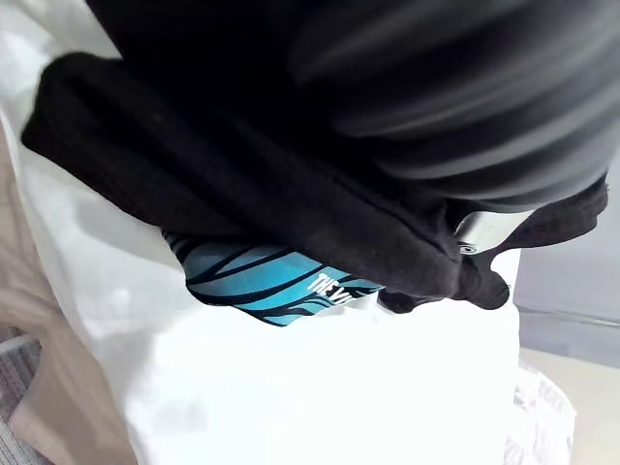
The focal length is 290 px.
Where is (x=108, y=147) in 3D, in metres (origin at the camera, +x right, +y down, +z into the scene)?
(-0.051, -0.023, 0.072)

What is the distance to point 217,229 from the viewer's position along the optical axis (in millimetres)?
71

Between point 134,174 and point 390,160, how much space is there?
0.062 metres

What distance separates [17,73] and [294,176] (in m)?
0.115

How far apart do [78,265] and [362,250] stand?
110 millimetres

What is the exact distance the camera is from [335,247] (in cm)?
6.9

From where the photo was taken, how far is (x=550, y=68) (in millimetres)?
49

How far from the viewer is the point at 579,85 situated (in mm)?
50

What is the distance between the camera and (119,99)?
0.071 metres

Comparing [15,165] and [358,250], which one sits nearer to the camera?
[358,250]

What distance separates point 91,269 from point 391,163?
0.117m

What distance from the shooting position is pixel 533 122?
0.053m

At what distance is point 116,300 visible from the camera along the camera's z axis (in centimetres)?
11.6

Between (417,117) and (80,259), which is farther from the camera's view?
(80,259)

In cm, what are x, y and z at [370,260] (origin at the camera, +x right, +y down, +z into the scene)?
(1.3, 0.4, 7.0)

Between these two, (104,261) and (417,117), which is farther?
(104,261)

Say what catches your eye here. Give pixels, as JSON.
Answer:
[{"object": "black cloth", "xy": [242, 184]}]

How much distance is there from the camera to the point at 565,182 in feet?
0.202
